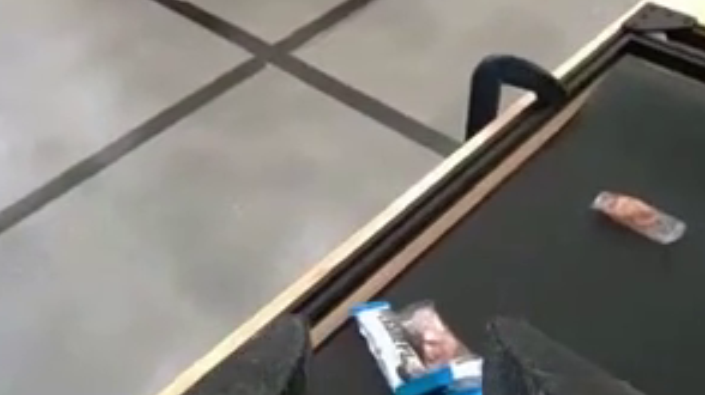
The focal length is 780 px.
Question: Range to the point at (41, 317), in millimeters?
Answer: 1750

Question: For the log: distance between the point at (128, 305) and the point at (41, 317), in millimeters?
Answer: 198

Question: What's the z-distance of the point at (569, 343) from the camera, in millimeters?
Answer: 599

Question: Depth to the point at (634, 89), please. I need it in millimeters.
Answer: 816

